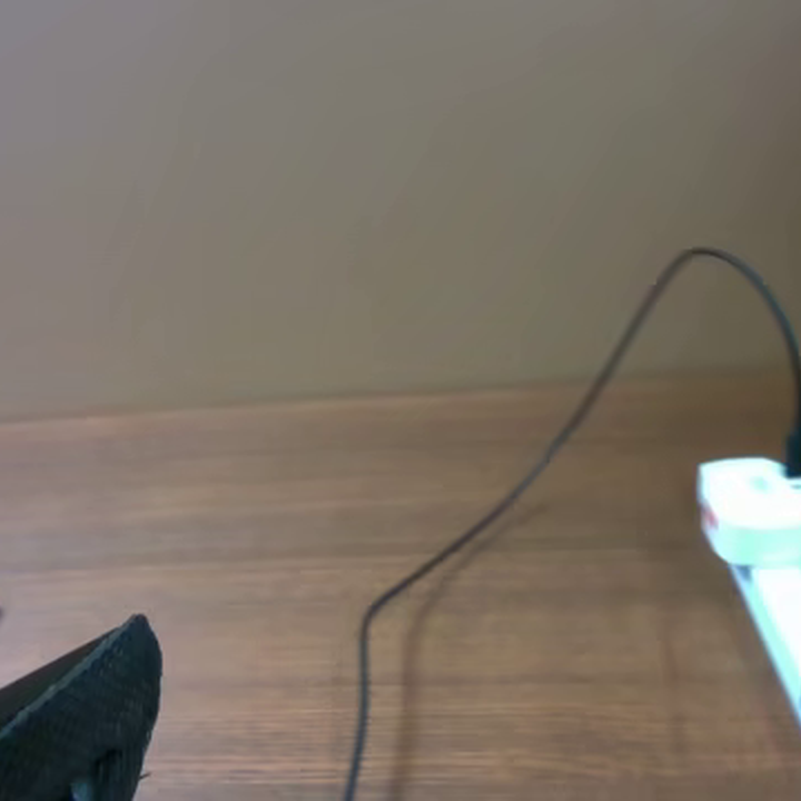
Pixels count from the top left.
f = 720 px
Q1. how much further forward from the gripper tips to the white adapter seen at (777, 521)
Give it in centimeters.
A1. 21.9 centimeters

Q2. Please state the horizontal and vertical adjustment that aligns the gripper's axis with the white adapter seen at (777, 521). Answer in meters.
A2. 0.128 meters to the right, 0.126 meters down

